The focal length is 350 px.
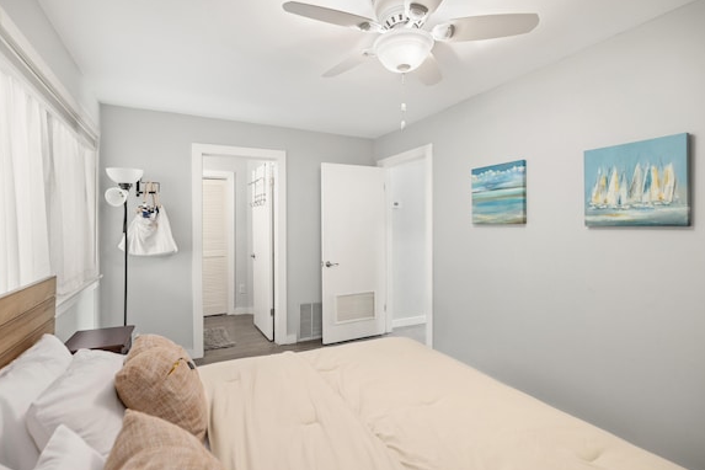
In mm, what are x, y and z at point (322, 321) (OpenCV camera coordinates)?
(-348, 999, 3969)

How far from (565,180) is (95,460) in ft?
9.08

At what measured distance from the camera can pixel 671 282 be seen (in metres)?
1.93

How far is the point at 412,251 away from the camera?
190 inches

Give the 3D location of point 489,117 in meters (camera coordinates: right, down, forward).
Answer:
(1.13, -0.97, 2.93)

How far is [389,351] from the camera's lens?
2158 mm

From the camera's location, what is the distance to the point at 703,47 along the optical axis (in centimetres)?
181

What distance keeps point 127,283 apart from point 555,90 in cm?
383

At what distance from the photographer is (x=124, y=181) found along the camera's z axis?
264 cm

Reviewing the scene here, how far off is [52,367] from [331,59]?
223 cm

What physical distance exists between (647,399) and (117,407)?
8.53ft

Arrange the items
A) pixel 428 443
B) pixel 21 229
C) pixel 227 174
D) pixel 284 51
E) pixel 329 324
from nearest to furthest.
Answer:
1. pixel 428 443
2. pixel 21 229
3. pixel 284 51
4. pixel 329 324
5. pixel 227 174

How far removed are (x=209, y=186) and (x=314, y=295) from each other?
102 inches

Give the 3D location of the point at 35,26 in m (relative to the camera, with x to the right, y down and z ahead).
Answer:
(-1.59, -1.04, 1.68)

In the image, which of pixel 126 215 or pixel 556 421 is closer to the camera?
pixel 556 421

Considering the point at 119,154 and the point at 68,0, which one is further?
the point at 119,154

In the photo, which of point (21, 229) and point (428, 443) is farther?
point (21, 229)

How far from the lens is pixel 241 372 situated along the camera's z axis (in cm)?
182

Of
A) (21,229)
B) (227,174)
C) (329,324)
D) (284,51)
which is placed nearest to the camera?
(21,229)

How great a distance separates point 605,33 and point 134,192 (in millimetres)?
3798

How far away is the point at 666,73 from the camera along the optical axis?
1933mm

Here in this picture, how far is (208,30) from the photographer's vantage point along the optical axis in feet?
6.45

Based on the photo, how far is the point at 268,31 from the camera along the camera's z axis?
2.00 meters
